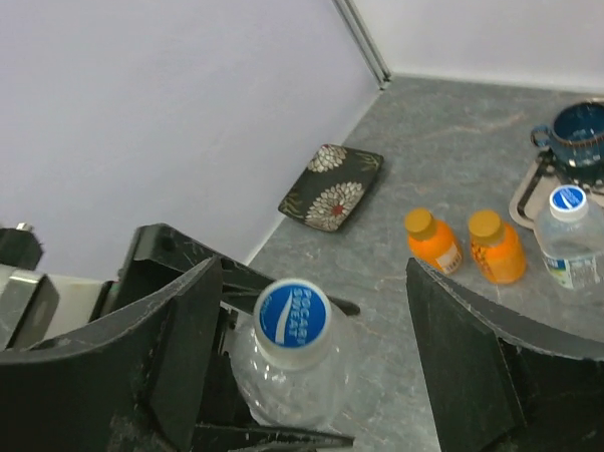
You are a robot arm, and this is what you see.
Left/right direction to push the cap @ (293, 311) to the orange bottle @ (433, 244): right.
Pushing the orange bottle to the cap @ (293, 311) moves it, in depth from the camera, closer
